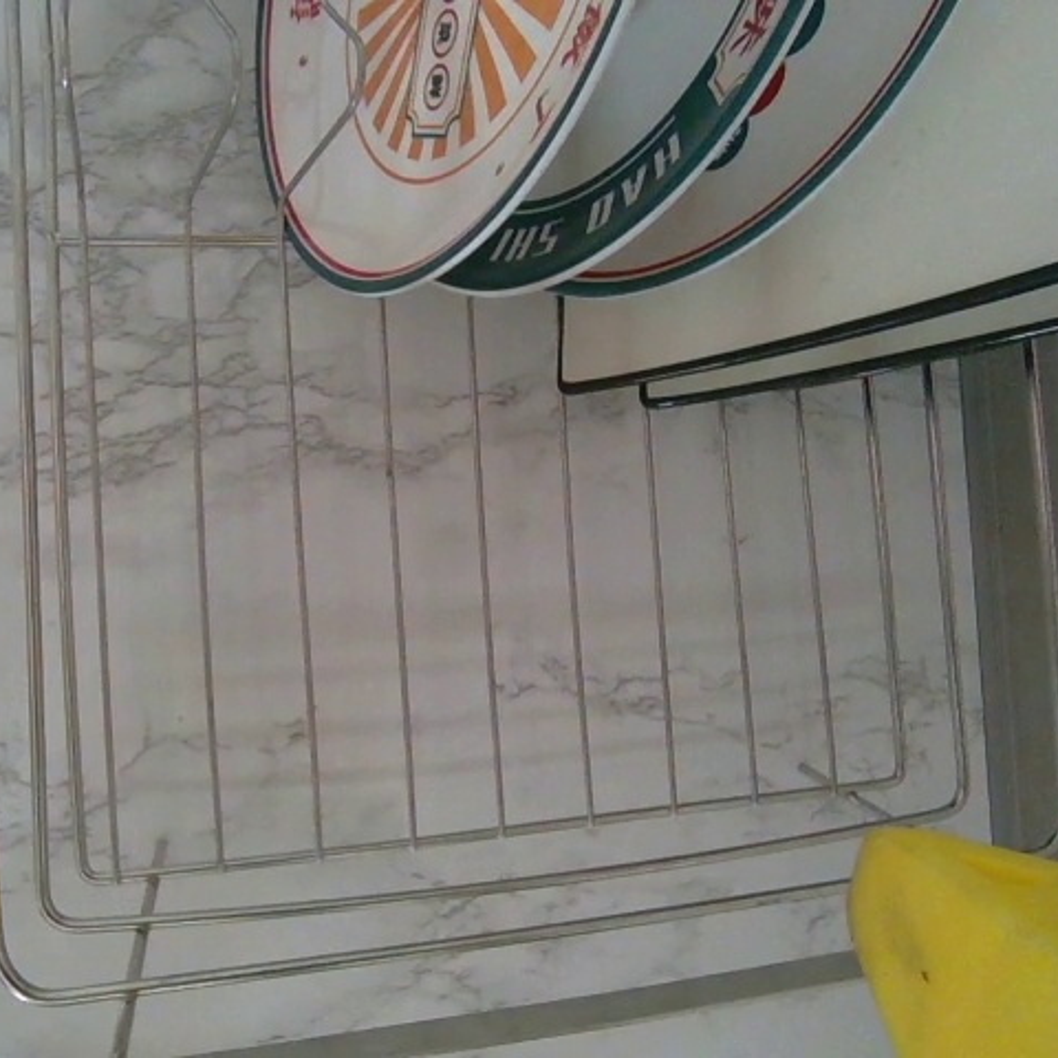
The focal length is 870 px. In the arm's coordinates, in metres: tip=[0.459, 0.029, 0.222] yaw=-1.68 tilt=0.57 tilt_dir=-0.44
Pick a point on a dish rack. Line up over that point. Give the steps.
Dish rack: at (580, 792)
Where the gripper would land: (303, 706)
Offset right in the image ≈ 0.099 m
Offset up in the image ≈ -0.032 m
Image right, in the arm's axes = (cos(yaw), sin(yaw)) = (cos(-1.68), sin(-1.68)) = (-0.109, -0.994)
Image up, in the arm's axes = (-sin(yaw), cos(yaw)) = (0.994, -0.109)
Move = offset right × image right + offset up × image up = 0.099 × (-0.109, -0.994) + (-0.032) × (0.994, -0.109) = (-0.043, -0.095) m
Target = tip + move = (0.459, 0.029) + (-0.043, -0.095) = (0.416, -0.066) m
Distance to move = √((-0.043)² + (-0.095)²) = 0.104 m
Lined up before moving (within 0.02 m)? 0.104 ≥ 0.02, so no
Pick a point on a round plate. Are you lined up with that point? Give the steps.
Round plate: at (472, 98)
Where the gripper would land: (303, 706)
Offset right in the image ≈ 0.033 m
Offset up in the image ≈ 0.158 m
Image right, in the arm's axes = (cos(yaw), sin(yaw)) = (cos(-1.68), sin(-1.68)) = (-0.109, -0.994)
Image up, in the arm's axes = (-sin(yaw), cos(yaw)) = (0.994, -0.109)
Move = offset right × image right + offset up × image up = 0.033 × (-0.109, -0.994) + 0.158 × (0.994, -0.109) = (0.153, -0.050) m
Target = tip + move = (0.459, 0.029) + (0.153, -0.050) = (0.612, -0.021) m
Distance to move = √(0.153² + (-0.050)²) = 0.161 m
Lined up (within 0.02 m)? 0.161 ≥ 0.02, so no
